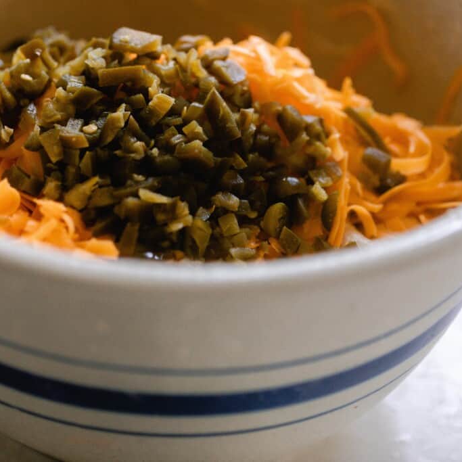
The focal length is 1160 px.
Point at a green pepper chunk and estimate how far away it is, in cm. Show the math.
Pixel: (122, 76)
Edges: (98, 78), (147, 74)
Apparent span = sqrt((147 - 98)^2 + (78 - 74)^2) = 49 px
Physical span ≈ 1.5 cm
Distance = focal length * physical span / apparent span = 1160 * 1.5 / 49 = 35.5 cm
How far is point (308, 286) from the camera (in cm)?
26.8
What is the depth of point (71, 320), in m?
0.275
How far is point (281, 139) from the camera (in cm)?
37.5
